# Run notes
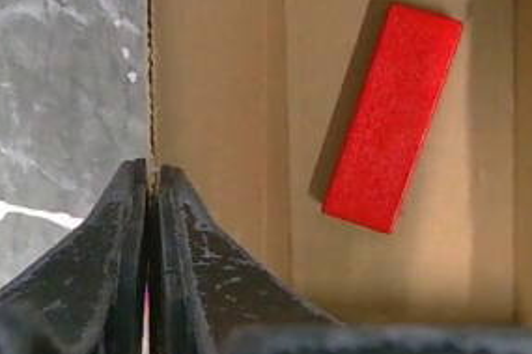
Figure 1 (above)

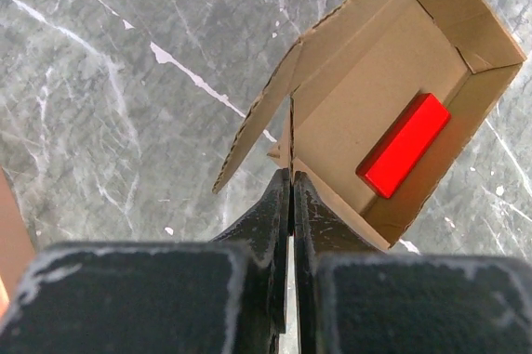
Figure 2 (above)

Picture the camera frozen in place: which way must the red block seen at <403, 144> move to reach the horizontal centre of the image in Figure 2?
left
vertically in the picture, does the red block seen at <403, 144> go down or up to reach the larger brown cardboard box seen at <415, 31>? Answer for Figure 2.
up
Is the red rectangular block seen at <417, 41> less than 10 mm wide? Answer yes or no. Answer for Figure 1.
no
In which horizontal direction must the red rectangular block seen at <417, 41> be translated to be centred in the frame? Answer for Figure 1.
left
